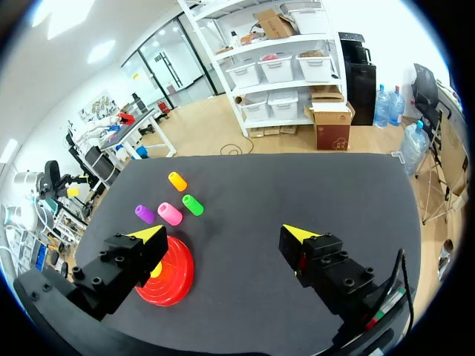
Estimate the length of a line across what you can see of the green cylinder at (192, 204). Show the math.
Actual span ~ 5.7 cm
Endpoints: (184, 196), (201, 213)
Span in the image = sqrt((201 - 184)**2 + (213 - 196)**2) = 24 px
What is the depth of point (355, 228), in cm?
19.7
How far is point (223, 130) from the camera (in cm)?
220.6
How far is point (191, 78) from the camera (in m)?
3.92
